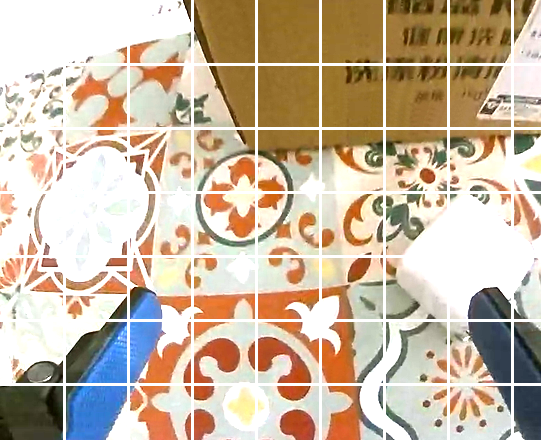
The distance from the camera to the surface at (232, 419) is 15.2 centimetres.
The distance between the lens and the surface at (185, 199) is 20.1 centimetres.
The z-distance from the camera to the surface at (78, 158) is 22.8 centimetres.
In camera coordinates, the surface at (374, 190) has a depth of 18.4 centimetres.
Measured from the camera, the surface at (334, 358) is 15.5 centimetres away.
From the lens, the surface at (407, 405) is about 14.1 centimetres away.
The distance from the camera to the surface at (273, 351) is 16.1 centimetres.
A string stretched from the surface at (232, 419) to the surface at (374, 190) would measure 12.4 centimetres.
